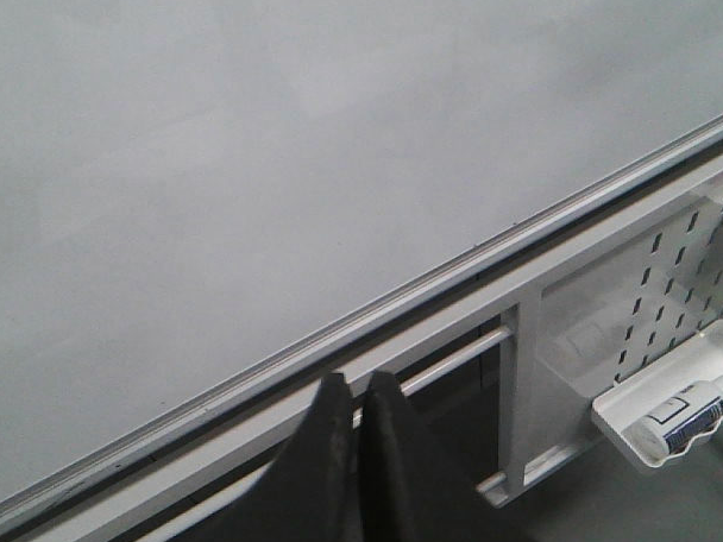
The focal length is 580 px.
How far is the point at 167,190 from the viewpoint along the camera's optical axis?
22.3cm

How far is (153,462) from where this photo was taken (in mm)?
339

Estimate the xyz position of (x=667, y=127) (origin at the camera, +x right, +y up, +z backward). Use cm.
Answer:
(19.1, 9.0, -36.8)

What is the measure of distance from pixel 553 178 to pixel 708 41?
116 mm

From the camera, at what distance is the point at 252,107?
219 millimetres

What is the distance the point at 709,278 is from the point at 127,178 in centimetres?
55.1

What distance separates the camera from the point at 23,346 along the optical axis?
0.773ft

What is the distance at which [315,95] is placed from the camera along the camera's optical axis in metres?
0.23

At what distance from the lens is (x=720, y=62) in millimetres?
353

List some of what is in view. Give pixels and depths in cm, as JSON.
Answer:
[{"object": "white plastic tray", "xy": [624, 408], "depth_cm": 61.5}, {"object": "dark blue label", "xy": [686, 426], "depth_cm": 57.6}]

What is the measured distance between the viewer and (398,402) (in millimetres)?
98

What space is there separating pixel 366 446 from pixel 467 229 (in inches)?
9.76

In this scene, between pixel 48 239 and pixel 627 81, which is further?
pixel 627 81

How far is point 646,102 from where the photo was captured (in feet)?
1.12

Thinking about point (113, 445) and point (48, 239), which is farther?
point (113, 445)

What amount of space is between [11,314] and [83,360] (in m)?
0.04

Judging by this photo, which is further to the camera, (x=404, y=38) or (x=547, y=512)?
(x=547, y=512)

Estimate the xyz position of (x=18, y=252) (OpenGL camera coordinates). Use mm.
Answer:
(-122, 7, -210)
